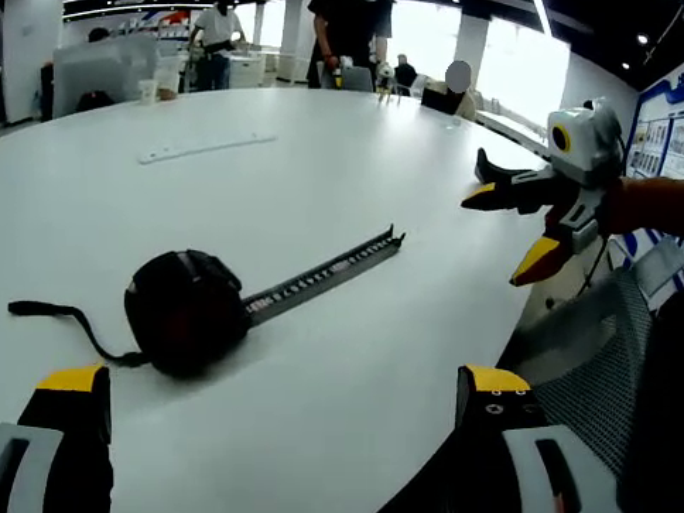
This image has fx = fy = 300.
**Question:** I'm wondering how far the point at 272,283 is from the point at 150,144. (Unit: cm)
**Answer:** I'd say 44.9 cm.

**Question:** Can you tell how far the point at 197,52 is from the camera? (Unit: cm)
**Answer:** Looks like 215.1 cm.

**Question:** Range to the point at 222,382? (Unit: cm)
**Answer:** It's about 20.3 cm away.

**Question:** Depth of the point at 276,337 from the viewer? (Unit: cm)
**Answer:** The point at 276,337 sits about 24.9 cm away.

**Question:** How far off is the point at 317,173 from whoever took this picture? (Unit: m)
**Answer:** Roughly 0.519 m.

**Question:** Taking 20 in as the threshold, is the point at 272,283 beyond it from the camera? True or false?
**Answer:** false

